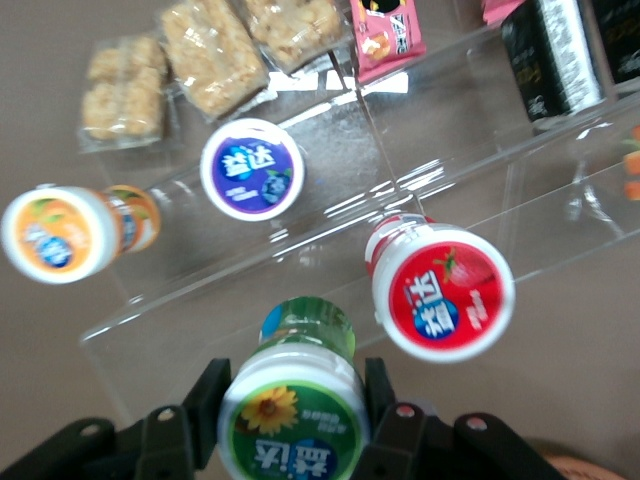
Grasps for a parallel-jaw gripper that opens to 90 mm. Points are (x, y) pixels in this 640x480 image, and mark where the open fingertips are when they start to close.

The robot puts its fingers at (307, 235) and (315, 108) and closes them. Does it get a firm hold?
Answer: No

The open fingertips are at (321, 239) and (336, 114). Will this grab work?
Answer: No

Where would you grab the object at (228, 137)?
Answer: [[256, 232], [266, 107]]

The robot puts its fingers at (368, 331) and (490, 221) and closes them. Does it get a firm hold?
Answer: Yes

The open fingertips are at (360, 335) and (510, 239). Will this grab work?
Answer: Yes

